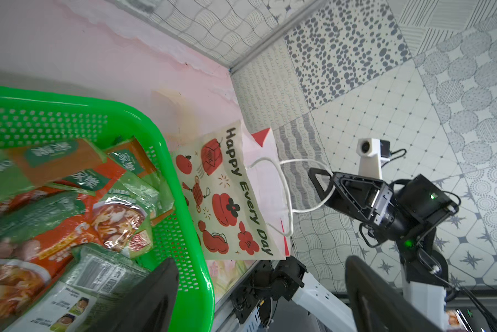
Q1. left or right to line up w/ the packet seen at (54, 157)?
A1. Left

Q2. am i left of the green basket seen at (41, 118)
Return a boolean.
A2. False

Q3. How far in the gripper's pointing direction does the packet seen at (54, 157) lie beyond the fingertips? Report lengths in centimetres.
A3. 11.8cm

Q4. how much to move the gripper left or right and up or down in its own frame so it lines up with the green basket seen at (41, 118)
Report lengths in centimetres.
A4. Left by 27.3cm, up by 2.9cm

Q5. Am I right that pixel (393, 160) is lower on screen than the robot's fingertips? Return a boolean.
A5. False

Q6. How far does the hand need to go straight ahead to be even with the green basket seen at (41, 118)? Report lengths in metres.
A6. 0.166m

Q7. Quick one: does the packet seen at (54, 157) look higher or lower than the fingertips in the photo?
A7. Higher

